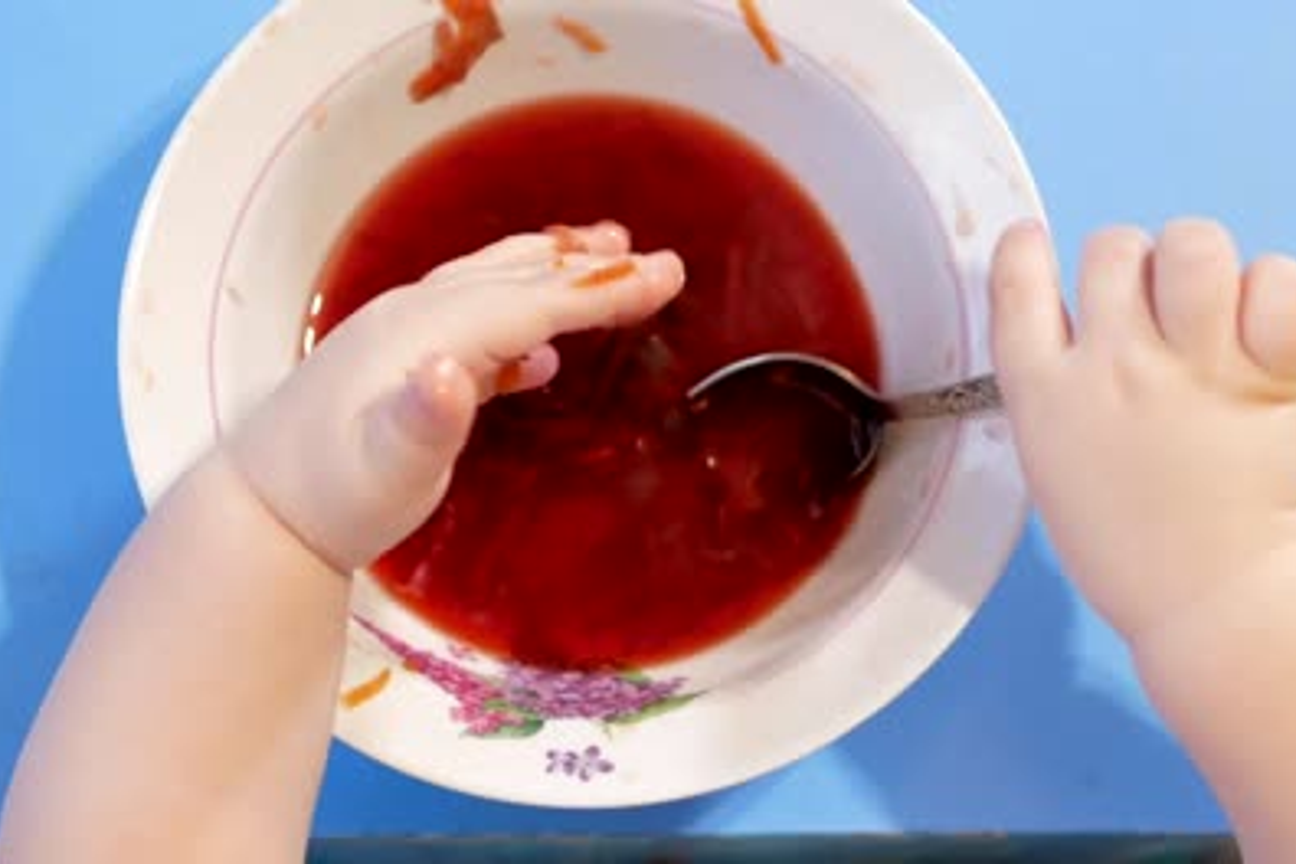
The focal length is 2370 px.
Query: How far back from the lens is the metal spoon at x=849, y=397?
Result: 602 millimeters
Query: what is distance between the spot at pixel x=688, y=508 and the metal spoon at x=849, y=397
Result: 50 millimeters
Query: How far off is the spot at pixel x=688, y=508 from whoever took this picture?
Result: 604 millimeters
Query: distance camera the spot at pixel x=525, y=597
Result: 598 millimeters
